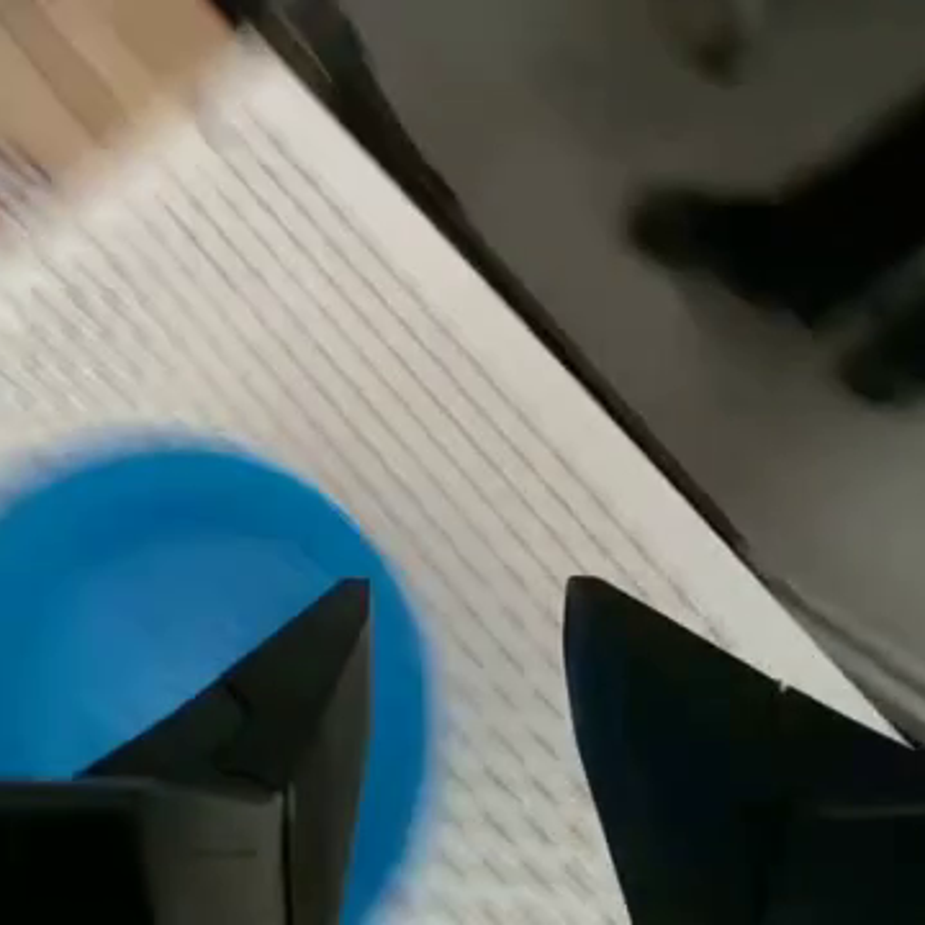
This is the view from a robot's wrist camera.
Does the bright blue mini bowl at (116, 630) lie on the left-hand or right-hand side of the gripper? left
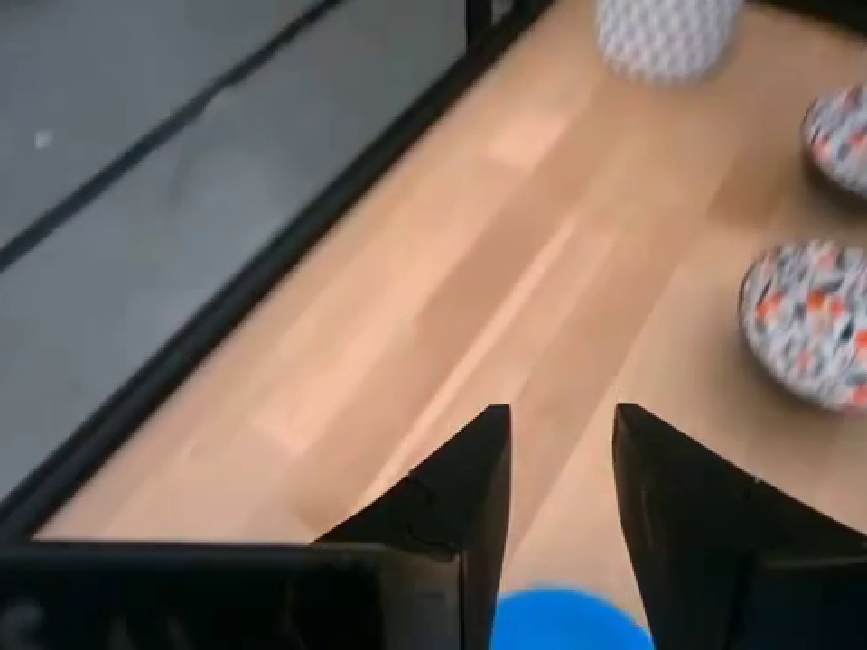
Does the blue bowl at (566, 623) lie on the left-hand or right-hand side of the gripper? right
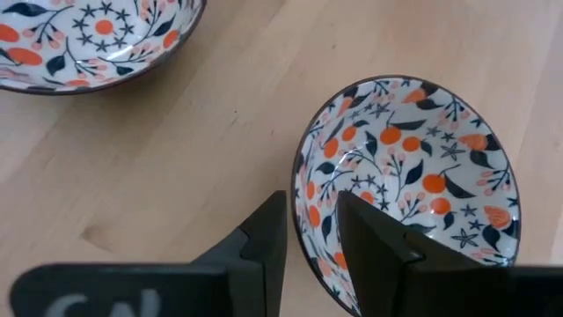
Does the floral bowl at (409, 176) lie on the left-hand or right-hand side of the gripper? right
